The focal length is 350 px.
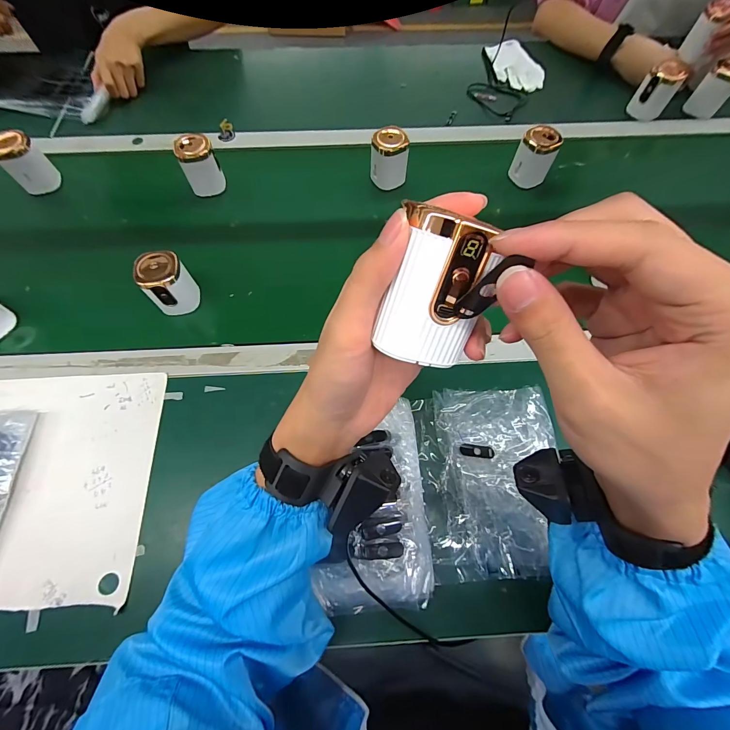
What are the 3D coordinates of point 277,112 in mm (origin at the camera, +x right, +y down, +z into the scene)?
(-205, -592, 825)

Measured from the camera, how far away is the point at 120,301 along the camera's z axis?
2.594 ft

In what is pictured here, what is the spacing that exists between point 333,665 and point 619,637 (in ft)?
1.151

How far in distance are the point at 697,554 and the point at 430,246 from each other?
20.7 cm

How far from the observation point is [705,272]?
4.53 inches

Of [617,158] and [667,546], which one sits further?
[617,158]

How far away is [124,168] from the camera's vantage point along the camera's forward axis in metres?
0.688

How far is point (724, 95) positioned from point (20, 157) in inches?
48.36

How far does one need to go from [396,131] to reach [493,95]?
318 millimetres

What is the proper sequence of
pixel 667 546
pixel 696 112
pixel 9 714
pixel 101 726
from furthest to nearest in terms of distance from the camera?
pixel 696 112 > pixel 9 714 > pixel 101 726 > pixel 667 546

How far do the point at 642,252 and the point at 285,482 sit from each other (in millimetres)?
219

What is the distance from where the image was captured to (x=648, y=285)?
0.121 metres

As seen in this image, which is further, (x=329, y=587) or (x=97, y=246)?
(x=97, y=246)

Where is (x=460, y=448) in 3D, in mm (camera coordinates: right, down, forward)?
(112, 98, 415)

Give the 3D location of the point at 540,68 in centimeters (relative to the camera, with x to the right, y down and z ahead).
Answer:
(36.7, -62.1, 73.8)

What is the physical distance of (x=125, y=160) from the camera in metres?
0.681

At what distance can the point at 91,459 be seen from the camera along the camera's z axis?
418 millimetres

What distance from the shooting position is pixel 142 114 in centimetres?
71.1

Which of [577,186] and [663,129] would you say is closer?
[663,129]

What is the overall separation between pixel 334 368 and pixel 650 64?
0.938 meters

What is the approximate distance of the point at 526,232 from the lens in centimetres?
12.7

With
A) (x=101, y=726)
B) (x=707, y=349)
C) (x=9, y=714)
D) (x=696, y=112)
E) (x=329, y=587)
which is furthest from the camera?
(x=696, y=112)

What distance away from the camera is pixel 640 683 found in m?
0.244
